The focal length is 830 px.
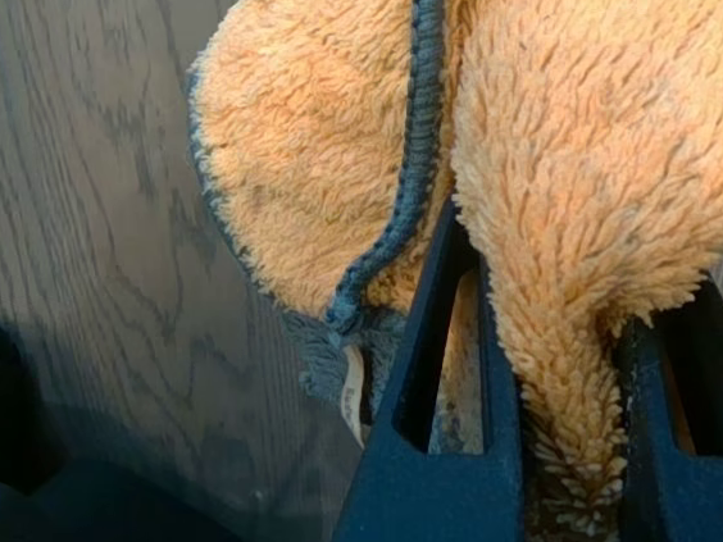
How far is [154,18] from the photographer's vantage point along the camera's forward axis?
473 mm

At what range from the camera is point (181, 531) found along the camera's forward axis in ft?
1.679

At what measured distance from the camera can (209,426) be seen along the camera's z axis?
56.5 centimetres

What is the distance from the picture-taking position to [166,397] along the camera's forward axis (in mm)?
563

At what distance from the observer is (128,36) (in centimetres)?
47.9

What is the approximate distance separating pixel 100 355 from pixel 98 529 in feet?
0.418

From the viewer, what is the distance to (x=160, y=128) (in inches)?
19.54

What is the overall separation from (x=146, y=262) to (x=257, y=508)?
185 mm

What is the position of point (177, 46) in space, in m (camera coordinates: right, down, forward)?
(-0.101, -0.127, 0.476)

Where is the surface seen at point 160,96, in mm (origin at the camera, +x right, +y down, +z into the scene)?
(-113, -101, 489)

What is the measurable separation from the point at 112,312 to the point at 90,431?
0.091 metres

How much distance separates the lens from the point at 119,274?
1.760 feet

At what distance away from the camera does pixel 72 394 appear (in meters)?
0.575
